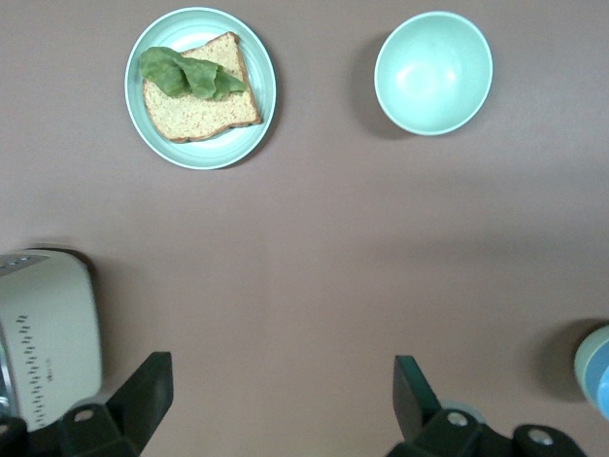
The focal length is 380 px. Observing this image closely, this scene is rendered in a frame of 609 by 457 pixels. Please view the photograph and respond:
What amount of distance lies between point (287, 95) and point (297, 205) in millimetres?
149

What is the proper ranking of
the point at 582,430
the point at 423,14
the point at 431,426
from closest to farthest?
the point at 431,426
the point at 423,14
the point at 582,430

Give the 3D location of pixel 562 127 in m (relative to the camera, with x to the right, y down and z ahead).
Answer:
(0.340, -0.133, 0.491)

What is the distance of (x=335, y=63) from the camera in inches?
19.46

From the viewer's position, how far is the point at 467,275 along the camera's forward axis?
538 mm

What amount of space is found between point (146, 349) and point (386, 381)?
0.383 metres

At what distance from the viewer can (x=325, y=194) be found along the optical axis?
529 mm

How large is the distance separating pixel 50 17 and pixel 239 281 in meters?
0.438

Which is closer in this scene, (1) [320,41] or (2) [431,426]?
(2) [431,426]

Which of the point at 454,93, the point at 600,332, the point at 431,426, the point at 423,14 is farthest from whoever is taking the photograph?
the point at 600,332

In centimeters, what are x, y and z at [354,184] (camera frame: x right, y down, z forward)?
(6.9, -6.1, 52.3)

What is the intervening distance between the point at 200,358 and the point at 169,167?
298 millimetres

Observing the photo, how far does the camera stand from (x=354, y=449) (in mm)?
607

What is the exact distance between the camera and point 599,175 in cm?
49.9

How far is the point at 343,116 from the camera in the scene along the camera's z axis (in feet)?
1.663

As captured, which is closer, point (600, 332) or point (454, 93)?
point (454, 93)

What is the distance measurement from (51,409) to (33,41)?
0.490m

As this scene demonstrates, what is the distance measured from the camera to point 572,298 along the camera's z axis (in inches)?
21.02

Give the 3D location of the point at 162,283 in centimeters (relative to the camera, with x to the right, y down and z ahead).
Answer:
(-21.6, 8.4, 57.2)

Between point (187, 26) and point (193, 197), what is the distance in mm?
223

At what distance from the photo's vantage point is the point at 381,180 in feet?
1.706

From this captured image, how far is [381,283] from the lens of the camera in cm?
54.9

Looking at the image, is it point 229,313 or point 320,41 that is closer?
point 320,41
